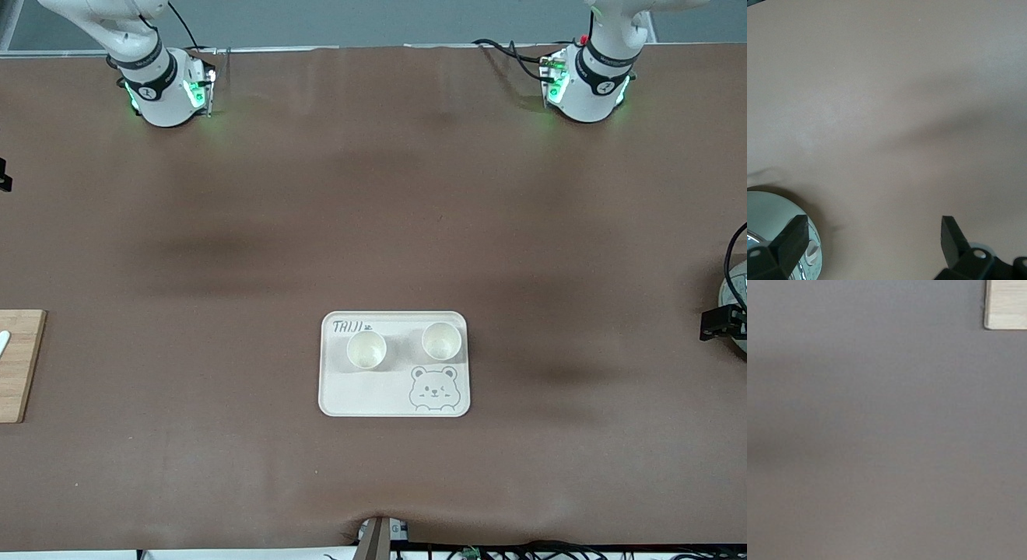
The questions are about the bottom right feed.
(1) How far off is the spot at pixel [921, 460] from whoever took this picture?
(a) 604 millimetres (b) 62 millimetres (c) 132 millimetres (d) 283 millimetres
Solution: a
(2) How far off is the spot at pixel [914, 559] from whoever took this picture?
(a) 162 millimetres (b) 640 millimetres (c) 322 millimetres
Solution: b
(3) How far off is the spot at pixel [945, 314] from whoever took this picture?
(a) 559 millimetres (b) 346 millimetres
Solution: a
